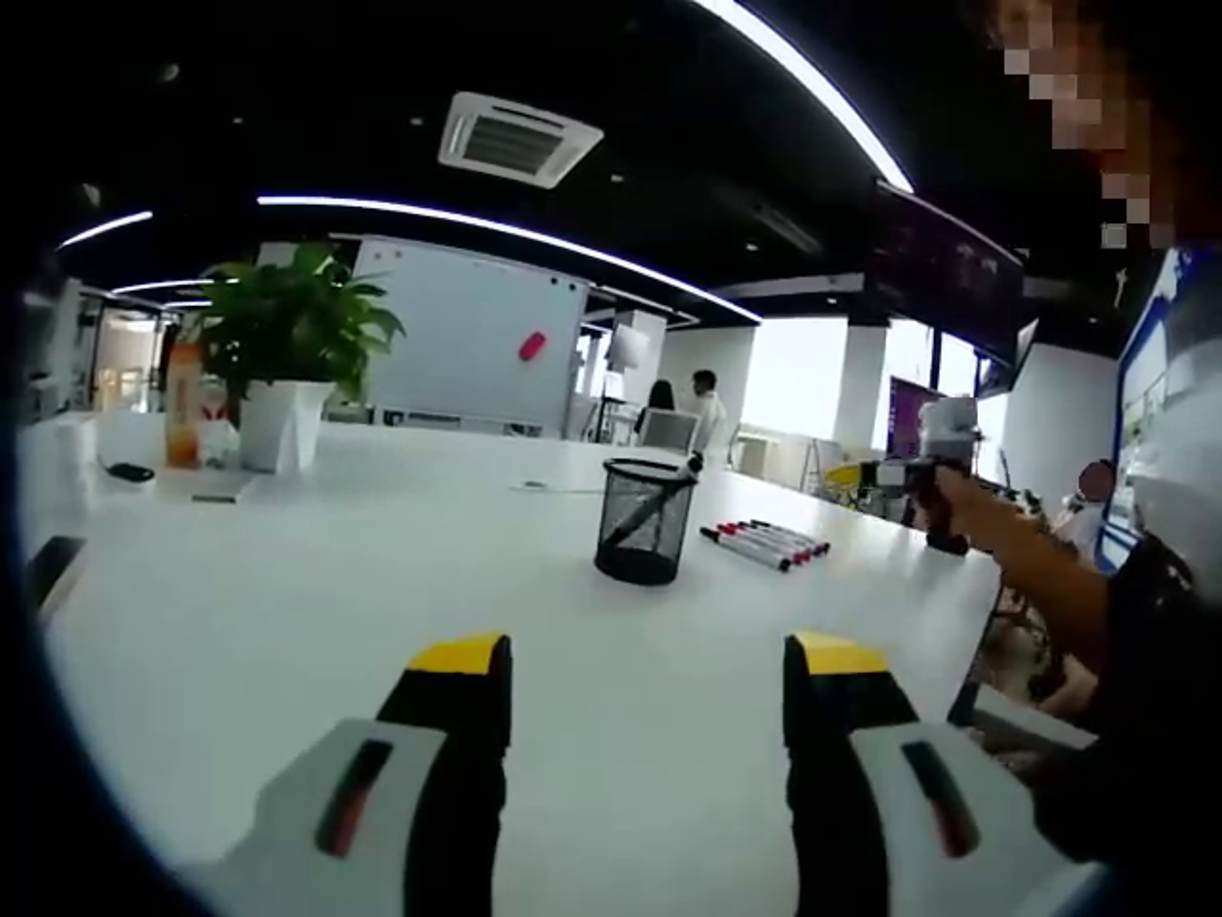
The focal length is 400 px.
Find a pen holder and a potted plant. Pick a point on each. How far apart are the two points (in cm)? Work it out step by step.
Pen holder: pixel (646, 497), depth ≈ 33.8 cm
Potted plant: pixel (302, 323), depth ≈ 35.3 cm
Offset in the image plane ≈ 47.2 cm
Depth offset = 35.3 - 33.8 = 1.5 cm
Straight-line distance = √(offset in the image plane² + depth offset²) = √(47.2² + 1.5²) = 47.2 cm
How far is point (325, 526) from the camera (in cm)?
31.1
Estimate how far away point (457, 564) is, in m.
0.318
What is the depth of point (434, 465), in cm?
64.7
